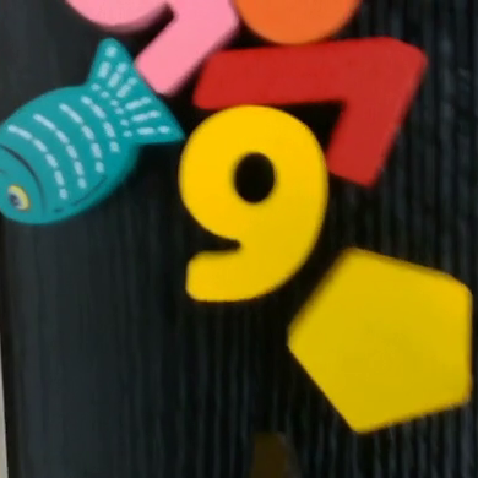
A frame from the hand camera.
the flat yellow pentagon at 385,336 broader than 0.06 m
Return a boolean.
False
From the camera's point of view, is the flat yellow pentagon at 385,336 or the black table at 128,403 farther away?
The black table, by depth.
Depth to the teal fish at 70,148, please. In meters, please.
Looks like 0.145 m.
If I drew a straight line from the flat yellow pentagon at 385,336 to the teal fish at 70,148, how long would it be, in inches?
About 2.8 in apart.
